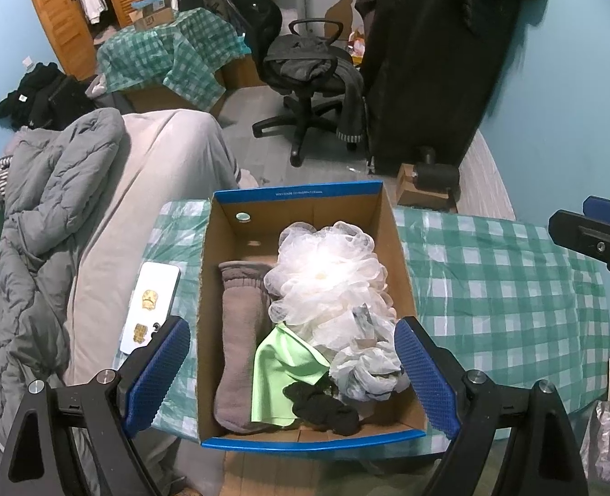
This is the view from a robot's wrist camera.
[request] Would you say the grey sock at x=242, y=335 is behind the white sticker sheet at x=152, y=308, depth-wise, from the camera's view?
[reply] no
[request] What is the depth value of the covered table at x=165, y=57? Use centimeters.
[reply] The depth is 108.7 centimeters.
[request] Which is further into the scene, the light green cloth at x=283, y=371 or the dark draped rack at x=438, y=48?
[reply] The dark draped rack sits farther back.
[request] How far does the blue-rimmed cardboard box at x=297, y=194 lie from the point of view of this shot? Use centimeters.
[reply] Looks like 35.9 centimeters.
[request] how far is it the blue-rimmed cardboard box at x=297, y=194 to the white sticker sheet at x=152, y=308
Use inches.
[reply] Approximately 11.1 inches.
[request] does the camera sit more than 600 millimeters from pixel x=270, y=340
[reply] no
